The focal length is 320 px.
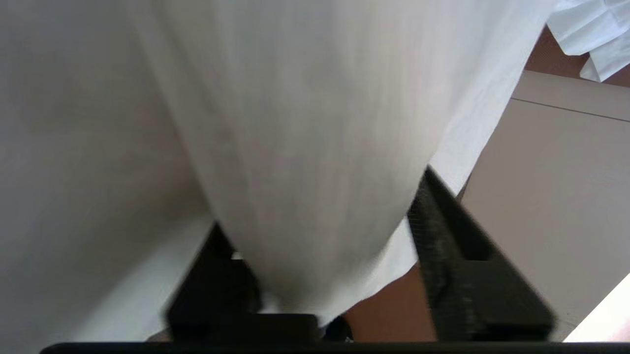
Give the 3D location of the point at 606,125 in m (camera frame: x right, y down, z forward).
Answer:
(0.506, -0.092, 0.546)

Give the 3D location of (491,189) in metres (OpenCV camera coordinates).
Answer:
(0.378, 0.024, 0.679)

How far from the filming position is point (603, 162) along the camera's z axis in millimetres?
573

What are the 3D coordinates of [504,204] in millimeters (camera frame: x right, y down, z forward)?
(408, 57, 684)

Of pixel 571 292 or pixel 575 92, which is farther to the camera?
pixel 571 292

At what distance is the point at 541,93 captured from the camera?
22.15 inches

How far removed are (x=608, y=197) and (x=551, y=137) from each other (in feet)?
0.523

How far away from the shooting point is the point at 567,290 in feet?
2.329

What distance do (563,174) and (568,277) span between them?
0.254 m

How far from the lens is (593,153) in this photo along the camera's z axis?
0.574m

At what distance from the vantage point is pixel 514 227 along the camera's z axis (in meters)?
0.697

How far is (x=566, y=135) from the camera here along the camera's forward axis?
57.9cm

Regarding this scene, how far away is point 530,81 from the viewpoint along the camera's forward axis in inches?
22.02

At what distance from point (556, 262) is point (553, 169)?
22.8 cm

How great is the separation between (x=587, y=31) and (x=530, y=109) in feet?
0.695

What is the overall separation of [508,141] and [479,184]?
0.109 m

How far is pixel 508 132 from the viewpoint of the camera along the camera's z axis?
61.4 cm

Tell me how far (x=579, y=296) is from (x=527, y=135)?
408 mm

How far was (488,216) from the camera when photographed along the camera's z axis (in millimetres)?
710
